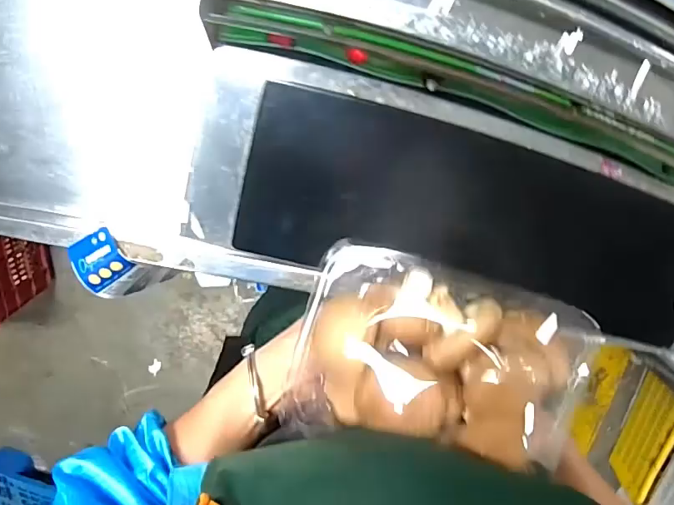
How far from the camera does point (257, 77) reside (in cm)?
33.7

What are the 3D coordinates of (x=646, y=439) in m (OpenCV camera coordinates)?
(0.962, 0.588, 1.323)

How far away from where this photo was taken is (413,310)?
28.4 cm

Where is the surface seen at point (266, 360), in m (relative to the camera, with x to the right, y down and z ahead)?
(-0.052, 0.077, 0.362)

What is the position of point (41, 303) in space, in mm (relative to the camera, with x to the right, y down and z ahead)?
(-922, 132, 1391)

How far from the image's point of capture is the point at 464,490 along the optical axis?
8.23 inches

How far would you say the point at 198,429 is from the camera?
337 millimetres

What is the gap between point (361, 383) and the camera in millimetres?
275

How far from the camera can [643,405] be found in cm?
137.8

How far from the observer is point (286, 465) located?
22.6 centimetres

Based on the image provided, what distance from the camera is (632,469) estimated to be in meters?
1.360

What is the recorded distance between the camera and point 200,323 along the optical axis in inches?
56.68
